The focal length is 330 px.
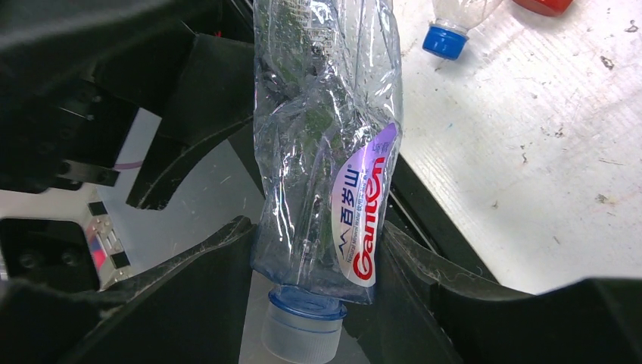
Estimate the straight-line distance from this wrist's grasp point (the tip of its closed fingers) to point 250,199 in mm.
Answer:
295

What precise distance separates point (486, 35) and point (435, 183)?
0.425 feet

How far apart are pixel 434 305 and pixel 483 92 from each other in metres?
0.253

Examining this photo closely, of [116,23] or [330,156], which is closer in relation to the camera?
[116,23]

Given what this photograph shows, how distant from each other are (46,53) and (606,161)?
0.316 meters

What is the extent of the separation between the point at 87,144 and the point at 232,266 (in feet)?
0.326

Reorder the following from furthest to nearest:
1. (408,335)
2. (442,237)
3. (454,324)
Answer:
(442,237) → (408,335) → (454,324)

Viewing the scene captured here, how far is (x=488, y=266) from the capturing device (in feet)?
0.929

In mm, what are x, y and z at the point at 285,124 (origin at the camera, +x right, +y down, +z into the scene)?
(-12, -21, 125)

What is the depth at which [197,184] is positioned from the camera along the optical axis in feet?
1.612

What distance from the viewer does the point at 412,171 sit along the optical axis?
31.3cm

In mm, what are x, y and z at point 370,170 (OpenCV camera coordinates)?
(19, -4, 117)

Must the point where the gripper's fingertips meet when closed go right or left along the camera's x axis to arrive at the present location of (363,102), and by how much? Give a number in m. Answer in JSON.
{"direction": "right", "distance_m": 0.019}

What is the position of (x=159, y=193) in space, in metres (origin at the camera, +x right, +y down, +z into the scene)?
(-0.086, 0.007, 0.177)

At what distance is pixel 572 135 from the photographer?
9.50 inches

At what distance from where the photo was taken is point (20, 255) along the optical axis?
0.461 ft

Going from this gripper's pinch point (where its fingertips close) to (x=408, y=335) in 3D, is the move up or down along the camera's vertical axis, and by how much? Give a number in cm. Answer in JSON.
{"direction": "down", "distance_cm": 2.3}

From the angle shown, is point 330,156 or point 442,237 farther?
point 442,237

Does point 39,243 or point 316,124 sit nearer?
point 316,124

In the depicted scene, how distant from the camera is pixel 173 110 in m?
0.168

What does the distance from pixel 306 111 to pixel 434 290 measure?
0.256ft

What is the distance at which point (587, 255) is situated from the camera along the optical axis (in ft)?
0.799

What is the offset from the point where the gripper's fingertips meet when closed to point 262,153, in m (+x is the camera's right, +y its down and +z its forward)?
(-0.019, -0.029, -0.021)

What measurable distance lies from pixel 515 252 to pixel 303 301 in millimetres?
228

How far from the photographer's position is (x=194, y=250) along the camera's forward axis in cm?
9.9

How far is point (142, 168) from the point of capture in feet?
0.557

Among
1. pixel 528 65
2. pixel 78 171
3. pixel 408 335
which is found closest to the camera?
pixel 408 335
